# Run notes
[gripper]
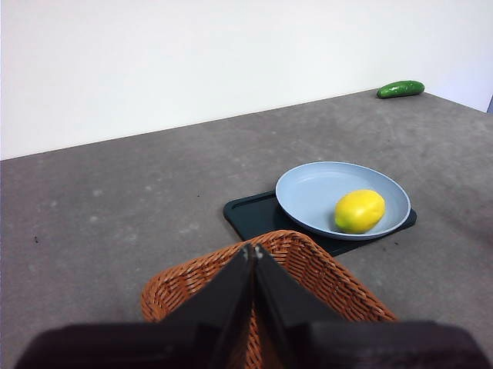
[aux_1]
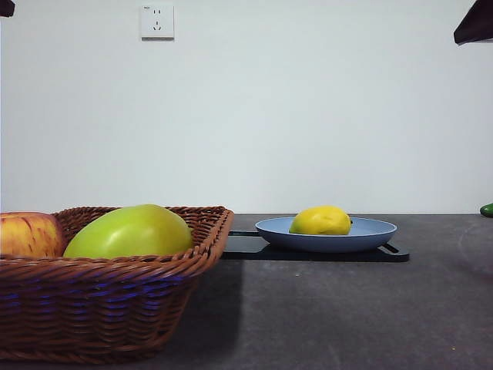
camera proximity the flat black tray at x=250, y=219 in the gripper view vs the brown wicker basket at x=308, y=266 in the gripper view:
the brown wicker basket
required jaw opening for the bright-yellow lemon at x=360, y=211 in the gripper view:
6.9 cm
